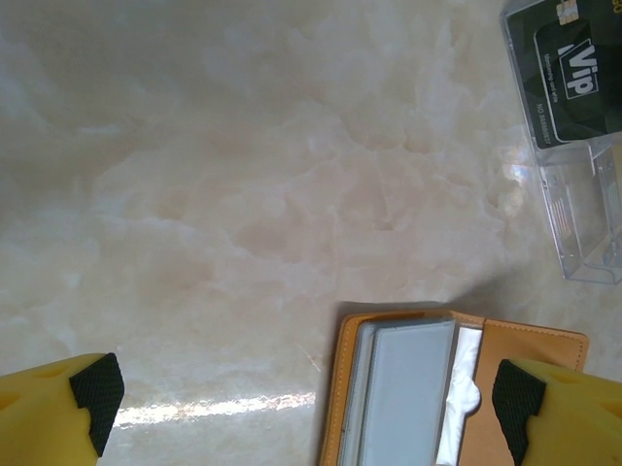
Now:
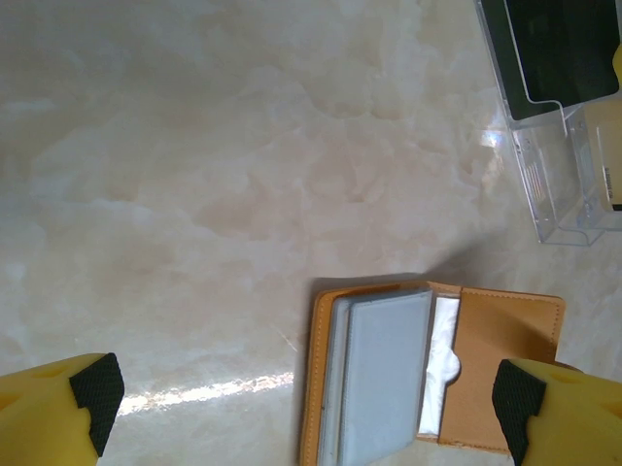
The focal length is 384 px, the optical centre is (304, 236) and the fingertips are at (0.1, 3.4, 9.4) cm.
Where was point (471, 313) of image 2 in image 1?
[494, 344]
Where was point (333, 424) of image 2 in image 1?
[353, 448]
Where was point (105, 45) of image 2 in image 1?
[166, 77]
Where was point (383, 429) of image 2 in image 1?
[401, 457]
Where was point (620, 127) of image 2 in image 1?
out of view
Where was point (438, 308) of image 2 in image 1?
[461, 338]
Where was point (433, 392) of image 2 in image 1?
[453, 423]
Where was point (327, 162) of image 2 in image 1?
[359, 191]
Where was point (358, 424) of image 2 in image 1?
[376, 450]
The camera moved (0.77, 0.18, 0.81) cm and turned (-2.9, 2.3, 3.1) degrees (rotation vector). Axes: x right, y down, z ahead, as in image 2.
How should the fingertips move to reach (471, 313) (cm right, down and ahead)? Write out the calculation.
Match in image 1: (494, 344)
Lens distortion: small
With the camera's turn undone = (494, 344) rotated by (2.9, -2.3, -3.1) degrees = (478, 312)
Parallax in x = 478 - 471 = 7 px, too small to triangulate
Depth by eye ≈ 22.2 cm
Right of the camera ≈ 9.8 cm
Down from the camera ≈ 4.5 cm
Offset = (right, down, depth) - fingertips = (9.8, 4.5, 22.2) - (0.1, 3.4, 9.4) = (9.7, 1.1, 12.8) cm
Would the fingertips close on that exact spot? no
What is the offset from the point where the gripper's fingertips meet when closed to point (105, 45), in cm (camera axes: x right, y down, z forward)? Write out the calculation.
Match in image 1: (166, 77)
Lens distortion: small
With the camera's turn undone = (166, 77) rotated by (2.9, -2.3, -3.1) degrees = (136, 59)
Parallax in x = 136 - 105 = 31 px
Pixels from centre = 136 - 304 = -168 px
Depth = (focal length * move right - pixels from centre * move ahead) / parallax = (384 * 0.77 - (-168) * 0.81) / 31 = (295.68 - (-136.08)) / 31 = 431.76 / 31 = 13.9 cm
Right of the camera = (x - centre x) * depth / focal length = (105 - 304) * 13.9 / 384 = -7.2 cm
Down from the camera = (y - centre y) * depth / focal length = (45 - 236) * 13.9 / 384 = -6.9 cm
Offset = (right, down, depth) - fingertips = (-7.2, -6.9, 13.9) - (0.1, 3.4, 9.4) = (-7.3, -10.3, 4.5) cm
Would the fingertips close on that exact spot? no
